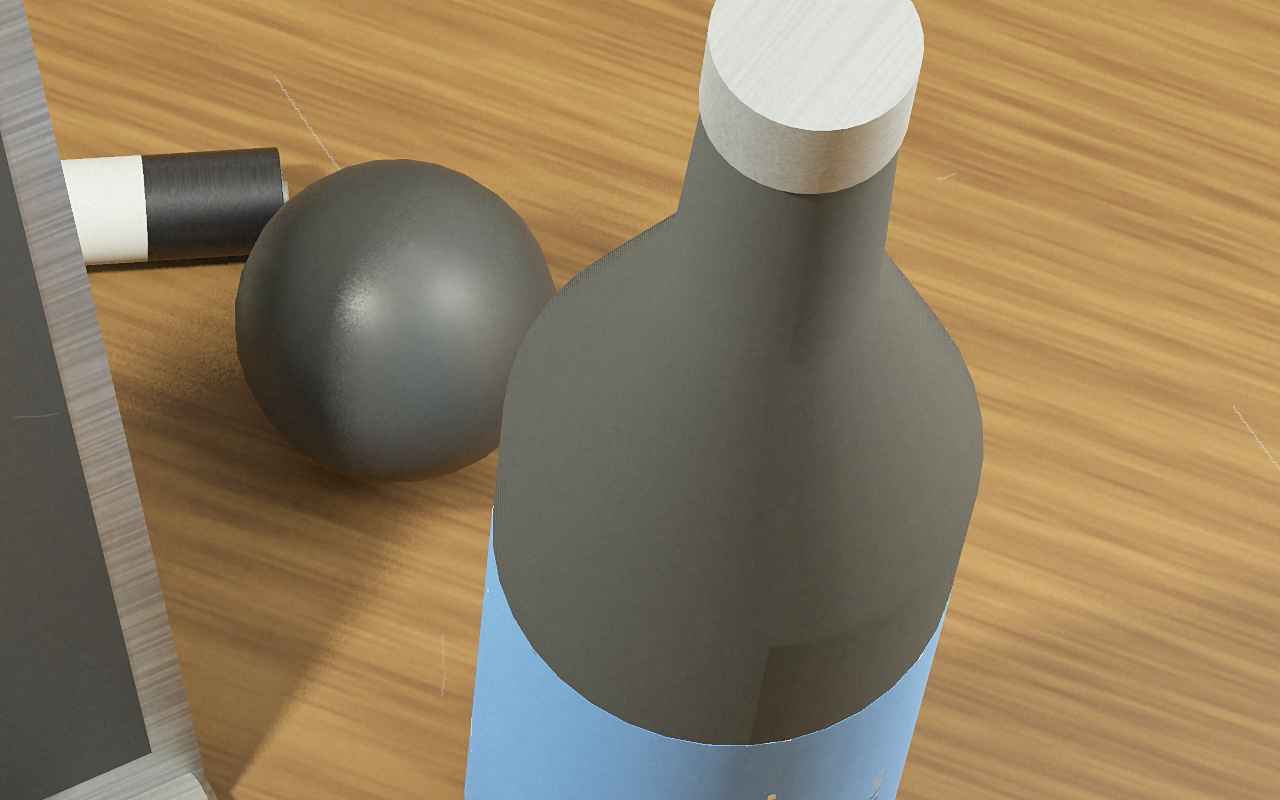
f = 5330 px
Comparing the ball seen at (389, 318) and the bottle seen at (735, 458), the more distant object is the ball.
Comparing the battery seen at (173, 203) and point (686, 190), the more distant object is the battery seen at (173, 203).
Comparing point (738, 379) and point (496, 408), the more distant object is point (496, 408).
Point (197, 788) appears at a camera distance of 99.2 cm.
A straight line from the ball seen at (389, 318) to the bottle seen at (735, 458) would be 20.3 cm long.
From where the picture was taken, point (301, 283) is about 99.6 cm away.
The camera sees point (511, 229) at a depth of 100.8 cm.
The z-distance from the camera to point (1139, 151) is 108.8 cm.
